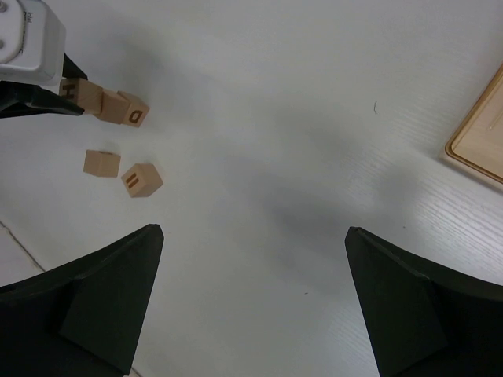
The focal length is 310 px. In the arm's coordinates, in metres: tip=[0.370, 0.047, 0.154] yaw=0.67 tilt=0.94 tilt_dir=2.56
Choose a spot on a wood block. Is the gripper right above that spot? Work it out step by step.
Wood block: pixel (142, 180)
Spot straight below the gripper: (320, 217)
Gap right in the picture ≈ -0.200 m
Gap up in the picture ≈ 0.041 m
Picture right, in the arm's axes = (cos(yaw), sin(yaw)) = (cos(0.67), sin(0.67)) = (0.784, 0.621)
Picture up, in the arm's axes = (-sin(yaw), cos(yaw)) = (-0.621, 0.784)
Move = gap right * picture right + gap up * picture up = -0.200 * (0.784, 0.621) + 0.041 * (-0.621, 0.784) = (-0.182, -0.092) m
Goal = tip + move = (0.370, 0.047) + (-0.182, -0.092) = (0.188, -0.045) m
Length of the move = sqrt((-0.182)^2 + (-0.092)^2) = 0.204 m
Lined up (within 0.02 m)? 0.204 >= 0.02, so no
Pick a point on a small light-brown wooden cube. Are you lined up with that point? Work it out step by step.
Small light-brown wooden cube: pixel (100, 164)
Spot straight below the gripper: (320, 217)
Gap right in the picture ≈ -0.268 m
Gap up in the picture ≈ 0.063 m
Picture right, in the arm's axes = (cos(yaw), sin(yaw)) = (cos(0.67), sin(0.67)) = (0.784, 0.621)
Picture up, in the arm's axes = (-sin(yaw), cos(yaw)) = (-0.621, 0.784)
Move = gap right * picture right + gap up * picture up = -0.268 * (0.784, 0.621) + 0.063 * (-0.621, 0.784) = (-0.249, -0.117) m
Goal = tip + move = (0.370, 0.047) + (-0.249, -0.117) = (0.121, -0.070) m
Length of the move = sqrt((-0.249)^2 + (-0.117)^2) = 0.275 m
Lined up (within 0.02 m)? 0.275 >= 0.02, so no
